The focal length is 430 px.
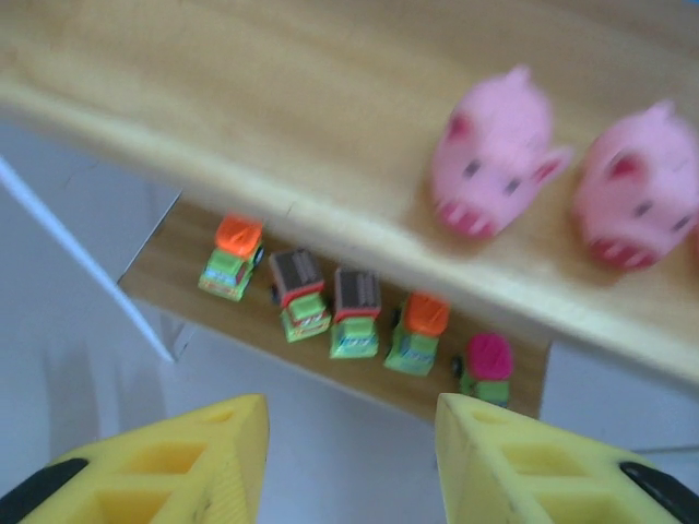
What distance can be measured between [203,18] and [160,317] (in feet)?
1.14

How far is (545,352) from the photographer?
11.80 inches

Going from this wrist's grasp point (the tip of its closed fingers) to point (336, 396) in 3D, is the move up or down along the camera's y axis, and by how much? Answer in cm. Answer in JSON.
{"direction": "down", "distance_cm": 10.0}

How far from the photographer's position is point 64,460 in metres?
0.06

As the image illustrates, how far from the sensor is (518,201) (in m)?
0.11

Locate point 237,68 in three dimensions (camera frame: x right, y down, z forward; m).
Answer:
(-0.037, -0.065, 0.143)

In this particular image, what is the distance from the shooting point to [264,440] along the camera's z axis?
91 mm

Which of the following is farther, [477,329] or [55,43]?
[477,329]

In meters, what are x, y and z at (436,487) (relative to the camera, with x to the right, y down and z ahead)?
(0.084, 0.212, 0.401)

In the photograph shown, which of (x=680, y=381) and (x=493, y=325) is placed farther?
(x=493, y=325)

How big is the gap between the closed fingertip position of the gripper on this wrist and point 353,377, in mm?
185

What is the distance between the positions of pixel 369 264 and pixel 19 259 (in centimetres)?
46.7

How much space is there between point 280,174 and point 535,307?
0.270ft

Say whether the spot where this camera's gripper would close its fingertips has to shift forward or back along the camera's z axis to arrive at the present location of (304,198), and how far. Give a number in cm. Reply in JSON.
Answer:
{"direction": "forward", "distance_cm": 3.0}

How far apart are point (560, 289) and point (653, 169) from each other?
0.04m

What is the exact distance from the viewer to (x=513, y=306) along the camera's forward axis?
119 millimetres

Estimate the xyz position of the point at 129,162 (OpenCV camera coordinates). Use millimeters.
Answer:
(-66, -30, 128)

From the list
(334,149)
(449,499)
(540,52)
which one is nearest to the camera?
(449,499)

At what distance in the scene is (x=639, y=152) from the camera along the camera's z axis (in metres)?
0.11

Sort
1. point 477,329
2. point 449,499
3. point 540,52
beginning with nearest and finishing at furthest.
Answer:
point 449,499 < point 540,52 < point 477,329

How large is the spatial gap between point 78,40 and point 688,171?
187 millimetres

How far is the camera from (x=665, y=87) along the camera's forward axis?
0.17 metres

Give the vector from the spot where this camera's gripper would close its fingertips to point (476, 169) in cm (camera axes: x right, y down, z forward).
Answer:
(3.2, -5.7, 1.6)

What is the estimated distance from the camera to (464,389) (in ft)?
0.89

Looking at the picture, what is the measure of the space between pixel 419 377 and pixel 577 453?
0.718 feet

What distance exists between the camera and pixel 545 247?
0.13 meters

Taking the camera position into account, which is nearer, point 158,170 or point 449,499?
point 449,499
